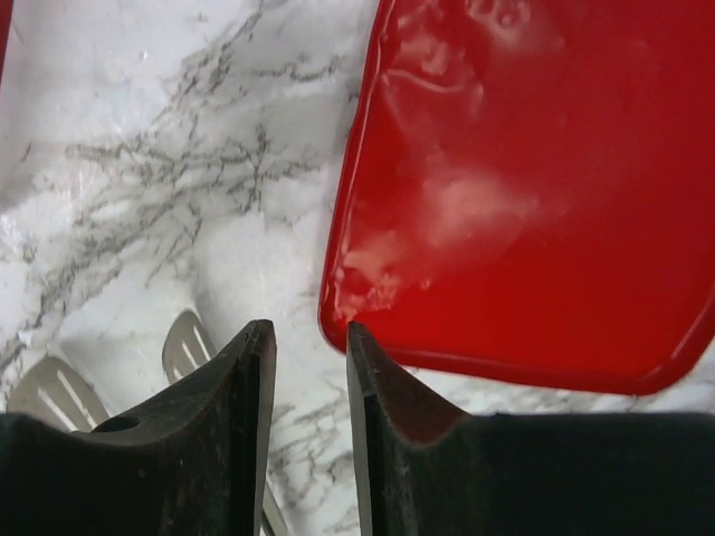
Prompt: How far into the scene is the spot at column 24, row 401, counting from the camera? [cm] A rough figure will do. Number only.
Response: 23

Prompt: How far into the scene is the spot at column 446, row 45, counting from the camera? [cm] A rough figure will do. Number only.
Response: 18

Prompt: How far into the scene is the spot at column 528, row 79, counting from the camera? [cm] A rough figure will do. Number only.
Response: 19

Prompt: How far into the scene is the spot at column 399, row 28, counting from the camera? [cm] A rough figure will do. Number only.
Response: 18

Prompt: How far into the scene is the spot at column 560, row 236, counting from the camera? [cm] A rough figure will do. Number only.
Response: 22

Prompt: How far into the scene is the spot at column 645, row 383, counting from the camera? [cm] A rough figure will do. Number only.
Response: 25

